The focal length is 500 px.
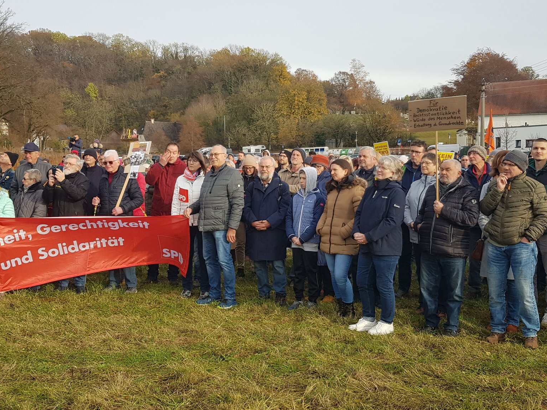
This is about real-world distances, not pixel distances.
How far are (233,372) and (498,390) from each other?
2.27 meters

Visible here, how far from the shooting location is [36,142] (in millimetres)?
39137

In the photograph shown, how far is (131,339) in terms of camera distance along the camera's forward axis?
5.53 metres

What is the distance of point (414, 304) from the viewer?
22.9 ft

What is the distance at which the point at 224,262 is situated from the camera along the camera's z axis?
694 cm

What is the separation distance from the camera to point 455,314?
552 centimetres

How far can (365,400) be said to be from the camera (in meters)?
4.00

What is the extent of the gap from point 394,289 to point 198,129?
64.2 meters

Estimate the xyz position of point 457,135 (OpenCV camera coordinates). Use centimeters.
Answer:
(2261, -851, 6070)

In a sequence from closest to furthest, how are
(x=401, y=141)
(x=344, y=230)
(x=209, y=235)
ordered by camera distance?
(x=344, y=230) → (x=209, y=235) → (x=401, y=141)

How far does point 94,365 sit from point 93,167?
425 cm

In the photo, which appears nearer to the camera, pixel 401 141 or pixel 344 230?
pixel 344 230

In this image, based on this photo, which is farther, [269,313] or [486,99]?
[486,99]

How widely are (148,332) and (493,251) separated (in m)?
3.91

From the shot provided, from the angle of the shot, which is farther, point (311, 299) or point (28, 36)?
point (28, 36)

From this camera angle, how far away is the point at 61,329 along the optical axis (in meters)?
5.91

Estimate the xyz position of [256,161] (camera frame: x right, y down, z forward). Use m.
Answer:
(-0.24, -0.65, 7.53)

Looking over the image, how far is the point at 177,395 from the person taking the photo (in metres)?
4.14

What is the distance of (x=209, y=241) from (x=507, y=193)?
393cm

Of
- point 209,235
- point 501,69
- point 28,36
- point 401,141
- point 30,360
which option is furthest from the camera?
point 501,69

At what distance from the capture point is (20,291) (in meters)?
7.48

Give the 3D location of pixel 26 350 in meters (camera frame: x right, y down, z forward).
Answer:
(-2.50, 1.48, 5.28)

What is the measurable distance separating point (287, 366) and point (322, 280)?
105 inches
